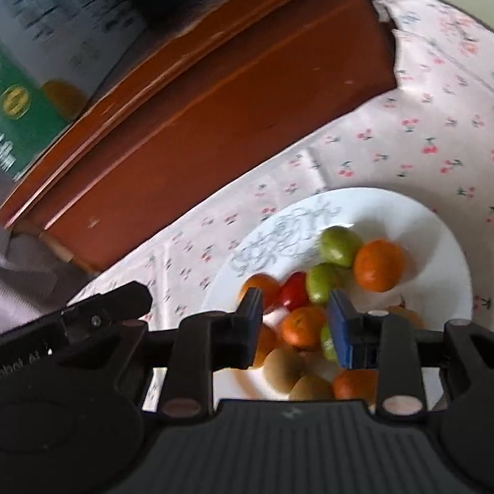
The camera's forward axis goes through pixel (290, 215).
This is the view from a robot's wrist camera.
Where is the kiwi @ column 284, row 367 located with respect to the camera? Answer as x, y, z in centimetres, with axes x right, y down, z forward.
(-0.4, 9.6, 21.4)
